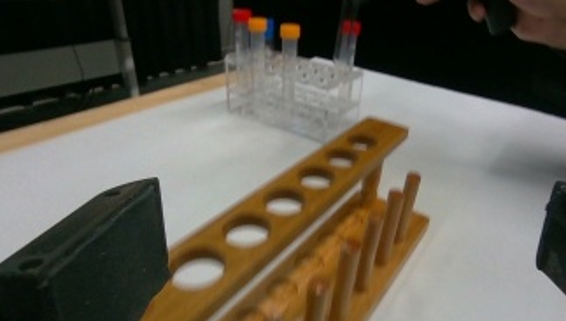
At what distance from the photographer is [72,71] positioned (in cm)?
170.8

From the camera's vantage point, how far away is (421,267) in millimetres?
272

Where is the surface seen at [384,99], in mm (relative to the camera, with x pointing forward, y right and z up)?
(591, 160, 96)

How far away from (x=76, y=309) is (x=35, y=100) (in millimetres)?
2389

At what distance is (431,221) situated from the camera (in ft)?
1.051

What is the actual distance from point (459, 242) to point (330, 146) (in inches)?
5.66

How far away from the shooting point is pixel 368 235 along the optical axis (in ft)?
0.672

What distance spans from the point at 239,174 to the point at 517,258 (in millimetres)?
258

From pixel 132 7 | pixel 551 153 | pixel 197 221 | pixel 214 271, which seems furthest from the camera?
pixel 132 7

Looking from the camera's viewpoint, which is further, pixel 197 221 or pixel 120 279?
pixel 197 221

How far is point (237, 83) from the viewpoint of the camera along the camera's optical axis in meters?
0.493

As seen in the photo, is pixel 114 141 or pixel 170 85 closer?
pixel 114 141

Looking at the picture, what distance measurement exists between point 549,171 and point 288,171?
0.348 meters

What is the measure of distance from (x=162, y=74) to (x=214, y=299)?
2.601 m

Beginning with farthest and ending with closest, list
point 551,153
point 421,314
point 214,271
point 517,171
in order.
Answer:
point 551,153 → point 517,171 → point 214,271 → point 421,314

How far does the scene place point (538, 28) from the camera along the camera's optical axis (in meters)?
0.330

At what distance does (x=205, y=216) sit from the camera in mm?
322

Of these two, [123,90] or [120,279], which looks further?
[123,90]

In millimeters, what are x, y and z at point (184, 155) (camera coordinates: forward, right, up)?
(414, -103, 5)

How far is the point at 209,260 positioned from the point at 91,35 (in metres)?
2.270

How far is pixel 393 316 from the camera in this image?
23.4cm

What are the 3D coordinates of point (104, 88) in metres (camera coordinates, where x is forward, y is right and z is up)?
(2.293, -1.024, 0.411)

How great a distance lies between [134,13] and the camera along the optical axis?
90.19 inches
